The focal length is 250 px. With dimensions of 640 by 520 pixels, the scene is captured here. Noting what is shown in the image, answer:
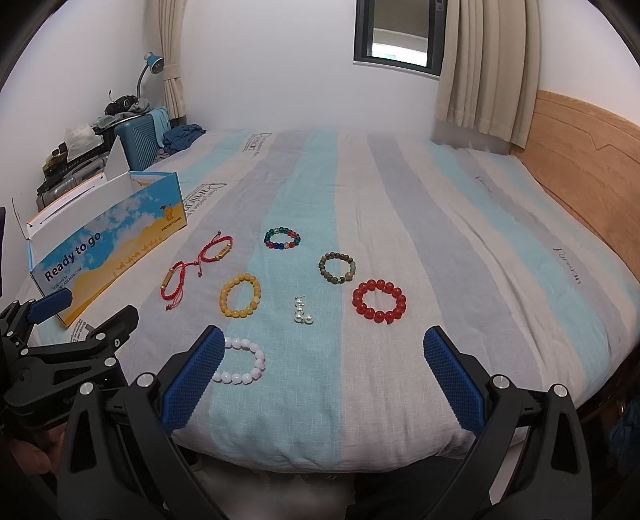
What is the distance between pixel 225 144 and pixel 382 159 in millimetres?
719

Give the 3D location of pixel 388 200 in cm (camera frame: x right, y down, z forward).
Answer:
(16.2, -15.6, 61.9)

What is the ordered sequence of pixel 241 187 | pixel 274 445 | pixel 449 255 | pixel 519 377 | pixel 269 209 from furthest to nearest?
pixel 241 187, pixel 269 209, pixel 449 255, pixel 519 377, pixel 274 445

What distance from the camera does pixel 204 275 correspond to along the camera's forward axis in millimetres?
348

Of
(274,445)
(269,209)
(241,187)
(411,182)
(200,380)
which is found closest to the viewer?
(200,380)

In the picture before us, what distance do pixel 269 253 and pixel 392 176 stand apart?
569mm

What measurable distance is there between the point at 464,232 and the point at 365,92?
0.994m

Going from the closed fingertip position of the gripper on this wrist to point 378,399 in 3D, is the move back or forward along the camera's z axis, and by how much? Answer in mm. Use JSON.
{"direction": "forward", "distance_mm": 95}

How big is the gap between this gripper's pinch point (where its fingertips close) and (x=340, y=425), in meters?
0.149

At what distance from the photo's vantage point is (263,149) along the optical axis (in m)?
0.963

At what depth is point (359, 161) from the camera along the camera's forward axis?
88.4 centimetres

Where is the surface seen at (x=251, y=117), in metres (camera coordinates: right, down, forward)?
(-0.411, -0.779, 1.138)

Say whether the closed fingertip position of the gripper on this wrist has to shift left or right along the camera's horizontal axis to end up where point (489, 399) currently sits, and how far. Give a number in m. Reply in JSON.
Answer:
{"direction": "right", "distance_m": 0.051}

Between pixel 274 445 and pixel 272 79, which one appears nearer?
pixel 274 445

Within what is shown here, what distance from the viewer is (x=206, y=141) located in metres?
1.047

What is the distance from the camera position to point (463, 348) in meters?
0.272

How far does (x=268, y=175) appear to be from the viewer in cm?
72.4

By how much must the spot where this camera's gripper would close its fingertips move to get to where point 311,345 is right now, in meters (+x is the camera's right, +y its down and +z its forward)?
(-0.019, 0.063, 0.147)

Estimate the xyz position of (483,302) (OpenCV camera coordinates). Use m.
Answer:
(0.251, 0.067, 0.333)

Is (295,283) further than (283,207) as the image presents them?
No

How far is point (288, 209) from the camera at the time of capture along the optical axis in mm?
540

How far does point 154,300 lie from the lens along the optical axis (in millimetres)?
296

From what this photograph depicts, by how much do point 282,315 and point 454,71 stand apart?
4.386 ft

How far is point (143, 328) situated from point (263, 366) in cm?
17.8

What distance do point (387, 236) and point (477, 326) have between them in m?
0.239

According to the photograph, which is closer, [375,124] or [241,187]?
[241,187]

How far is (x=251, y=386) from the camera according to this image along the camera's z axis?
0.229 meters
